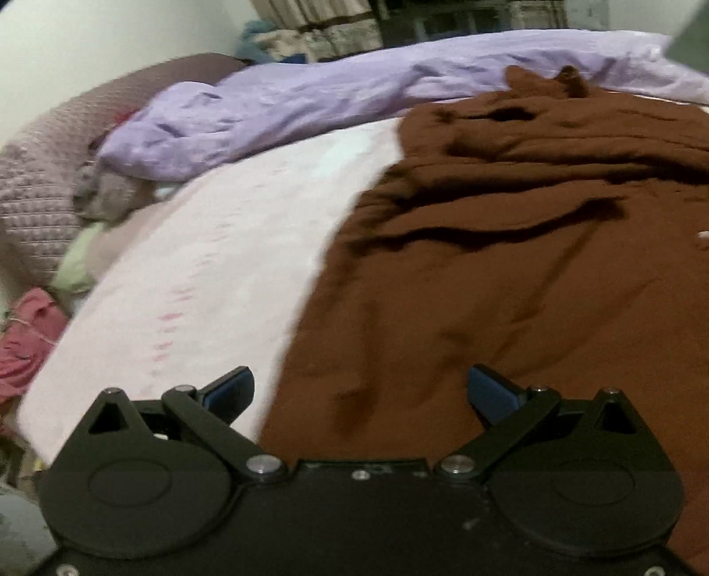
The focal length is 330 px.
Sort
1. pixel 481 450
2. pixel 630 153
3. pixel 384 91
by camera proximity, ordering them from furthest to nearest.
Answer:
pixel 384 91 > pixel 630 153 > pixel 481 450

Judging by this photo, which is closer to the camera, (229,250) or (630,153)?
(630,153)

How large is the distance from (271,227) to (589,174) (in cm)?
29.4

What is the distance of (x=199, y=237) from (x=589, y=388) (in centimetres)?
40.7

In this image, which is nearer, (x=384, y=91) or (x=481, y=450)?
(x=481, y=450)

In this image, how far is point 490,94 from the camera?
0.38 meters

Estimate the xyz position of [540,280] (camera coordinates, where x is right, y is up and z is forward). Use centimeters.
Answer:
(9.3, 0.4, 15.7)

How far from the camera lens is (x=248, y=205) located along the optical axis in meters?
0.39

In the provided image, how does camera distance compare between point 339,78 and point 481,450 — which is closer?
point 481,450

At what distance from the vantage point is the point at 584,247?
16.3cm

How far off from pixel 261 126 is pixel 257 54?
6.759 ft

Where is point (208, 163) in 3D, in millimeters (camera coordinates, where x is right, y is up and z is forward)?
(-325, 260, 613)

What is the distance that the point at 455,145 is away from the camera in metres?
0.24

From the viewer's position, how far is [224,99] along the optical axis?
30.40 inches

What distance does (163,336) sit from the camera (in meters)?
0.25

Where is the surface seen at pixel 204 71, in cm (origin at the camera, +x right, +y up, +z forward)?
(-88.6, 121.8, 142.4)

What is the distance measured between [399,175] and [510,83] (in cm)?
28.8

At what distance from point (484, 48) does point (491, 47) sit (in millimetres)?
23

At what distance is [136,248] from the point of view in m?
0.44

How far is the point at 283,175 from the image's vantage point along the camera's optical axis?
43.4cm

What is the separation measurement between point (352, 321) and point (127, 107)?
4.784 feet

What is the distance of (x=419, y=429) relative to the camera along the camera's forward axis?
124 mm

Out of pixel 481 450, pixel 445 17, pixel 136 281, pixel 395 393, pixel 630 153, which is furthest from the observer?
pixel 445 17
